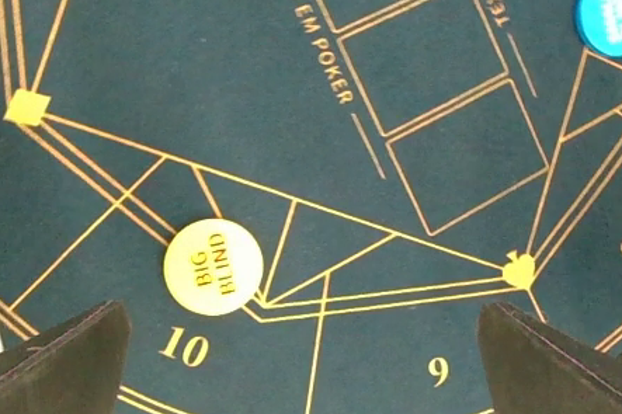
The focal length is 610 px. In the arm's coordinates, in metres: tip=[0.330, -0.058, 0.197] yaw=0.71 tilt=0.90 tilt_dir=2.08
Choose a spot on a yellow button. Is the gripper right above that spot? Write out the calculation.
Yellow button: at (214, 253)
Spot straight below the gripper: (231, 267)
Error right in the image ≈ -0.008 m
Error up in the image ≈ 0.007 m
Image right, in the arm's axes = (cos(yaw), sin(yaw)) = (cos(0.71), sin(0.71)) = (0.758, 0.652)
Image up, in the arm's axes = (-sin(yaw), cos(yaw)) = (-0.652, 0.758)
Move = error right * image right + error up * image up = -0.008 * (0.758, 0.652) + 0.007 * (-0.652, 0.758) = (-0.011, 0.000) m
New position = tip + move = (0.330, -0.058) + (-0.011, 0.000) = (0.319, -0.058) m
Distance to move = sqrt((-0.011)^2 + 0.000^2) = 0.011 m
Lined up (within 0.02 m)? 0.011 < 0.02, so yes
